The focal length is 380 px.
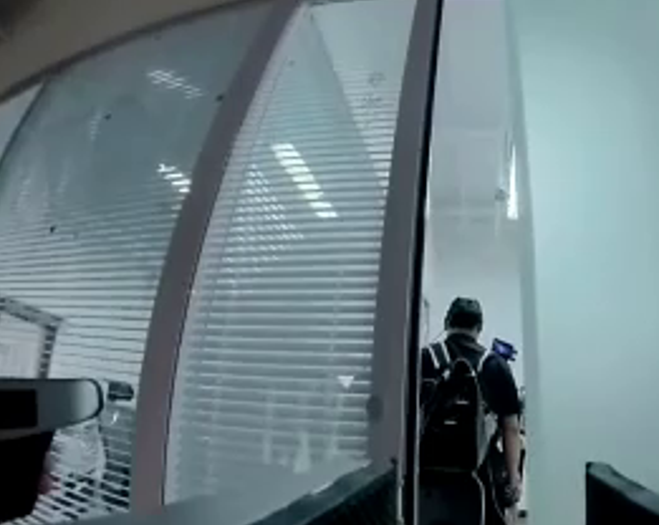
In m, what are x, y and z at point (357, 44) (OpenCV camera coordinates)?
(0.039, -0.562, 0.941)

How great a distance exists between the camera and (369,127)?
80.3cm

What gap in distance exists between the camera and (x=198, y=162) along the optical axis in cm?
92.0

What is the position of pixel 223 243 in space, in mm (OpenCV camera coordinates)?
(-213, -38, 817)

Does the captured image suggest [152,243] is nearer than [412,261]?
No

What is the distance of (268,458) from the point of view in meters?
0.631

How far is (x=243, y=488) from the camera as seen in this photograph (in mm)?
630

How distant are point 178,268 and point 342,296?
0.355m

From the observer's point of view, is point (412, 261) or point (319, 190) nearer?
point (412, 261)

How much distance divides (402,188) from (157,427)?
62.5 centimetres

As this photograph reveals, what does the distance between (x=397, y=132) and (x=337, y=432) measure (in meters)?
0.576

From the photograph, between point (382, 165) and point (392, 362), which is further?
point (382, 165)

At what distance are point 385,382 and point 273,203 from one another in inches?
16.93

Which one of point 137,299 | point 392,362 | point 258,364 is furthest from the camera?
point 137,299

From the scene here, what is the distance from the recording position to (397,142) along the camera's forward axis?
2.463ft

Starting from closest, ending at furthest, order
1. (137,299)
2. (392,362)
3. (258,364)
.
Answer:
(392,362) → (258,364) → (137,299)

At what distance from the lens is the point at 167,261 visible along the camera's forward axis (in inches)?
32.67

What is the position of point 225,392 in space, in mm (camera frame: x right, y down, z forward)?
(-192, 225, 701)

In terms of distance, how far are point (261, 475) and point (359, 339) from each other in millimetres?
286

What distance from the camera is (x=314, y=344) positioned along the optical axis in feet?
2.199

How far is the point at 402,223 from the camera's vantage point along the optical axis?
0.672 meters

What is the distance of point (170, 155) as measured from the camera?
978mm

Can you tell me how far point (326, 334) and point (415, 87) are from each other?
21.97 inches
